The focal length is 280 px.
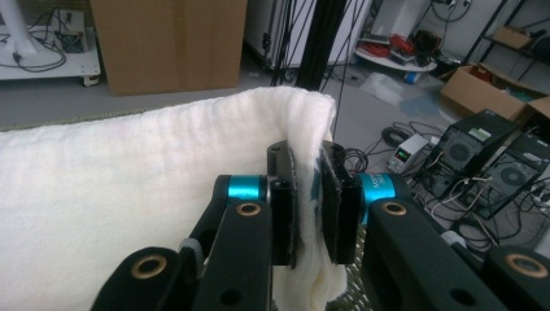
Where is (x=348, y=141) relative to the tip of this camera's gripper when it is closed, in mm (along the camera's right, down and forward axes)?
(430, -84, 1571)

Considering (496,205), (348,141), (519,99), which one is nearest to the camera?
(496,205)

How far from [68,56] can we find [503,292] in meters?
2.004

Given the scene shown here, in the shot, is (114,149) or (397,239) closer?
(397,239)

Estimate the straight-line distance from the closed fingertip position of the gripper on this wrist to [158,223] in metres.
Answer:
0.095

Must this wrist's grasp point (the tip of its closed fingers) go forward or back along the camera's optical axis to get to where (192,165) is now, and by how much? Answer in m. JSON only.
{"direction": "forward", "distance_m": 0.051}

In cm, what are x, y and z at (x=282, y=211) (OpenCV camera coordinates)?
(0.2, 1.6, 8.1)

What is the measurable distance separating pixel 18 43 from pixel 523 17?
353.6 centimetres

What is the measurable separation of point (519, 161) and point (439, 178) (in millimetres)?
313

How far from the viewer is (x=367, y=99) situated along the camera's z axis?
2.130 meters

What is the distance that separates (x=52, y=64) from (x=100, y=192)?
5.815 feet

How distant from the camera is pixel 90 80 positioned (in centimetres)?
155.6

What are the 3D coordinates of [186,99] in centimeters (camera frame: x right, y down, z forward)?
(-53.4, -33.7, 169.8)

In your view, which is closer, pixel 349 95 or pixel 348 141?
pixel 348 141

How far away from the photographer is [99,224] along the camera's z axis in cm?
15.6

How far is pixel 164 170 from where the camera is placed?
0.534 feet

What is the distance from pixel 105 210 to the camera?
0.158 m

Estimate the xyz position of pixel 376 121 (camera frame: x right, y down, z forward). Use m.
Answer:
(0.695, -0.230, 1.918)

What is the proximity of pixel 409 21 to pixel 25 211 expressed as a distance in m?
3.053

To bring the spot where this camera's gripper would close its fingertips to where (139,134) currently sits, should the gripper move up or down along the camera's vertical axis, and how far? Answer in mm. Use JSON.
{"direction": "up", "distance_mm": 19}

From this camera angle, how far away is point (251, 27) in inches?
79.38

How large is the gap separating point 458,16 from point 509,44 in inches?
20.00

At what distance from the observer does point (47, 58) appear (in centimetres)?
150.2

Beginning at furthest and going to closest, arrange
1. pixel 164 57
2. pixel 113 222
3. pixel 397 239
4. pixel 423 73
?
pixel 423 73
pixel 164 57
pixel 113 222
pixel 397 239

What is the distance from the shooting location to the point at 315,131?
0.099 m

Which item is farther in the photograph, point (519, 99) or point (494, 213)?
point (519, 99)

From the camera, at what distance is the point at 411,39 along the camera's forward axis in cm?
266.0
